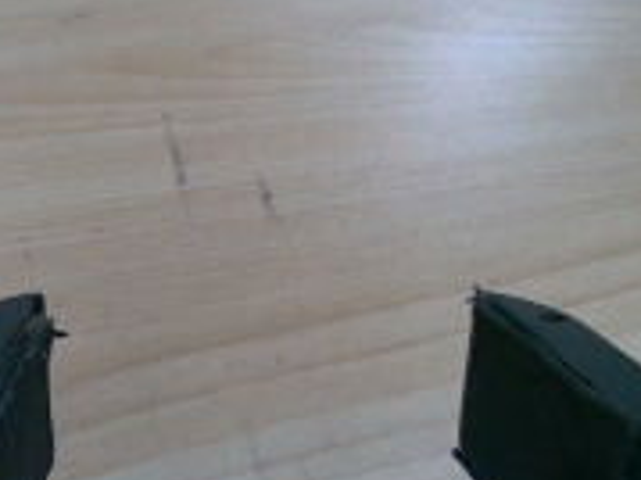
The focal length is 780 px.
[INFO] the point at 574,248 depth (millimeters): 207
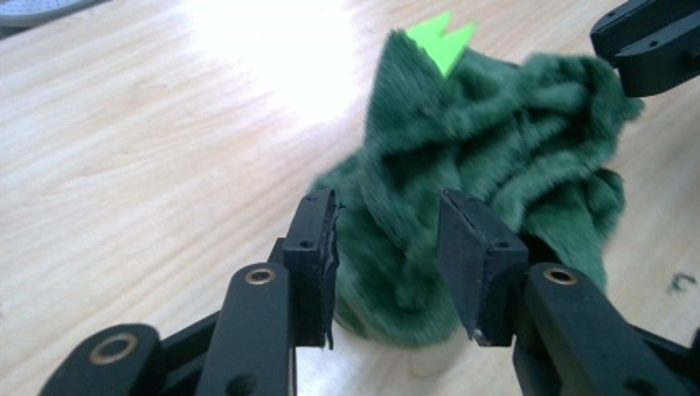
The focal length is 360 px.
[INFO] the cloth at pixel 496,141 depth (millimeters): 153
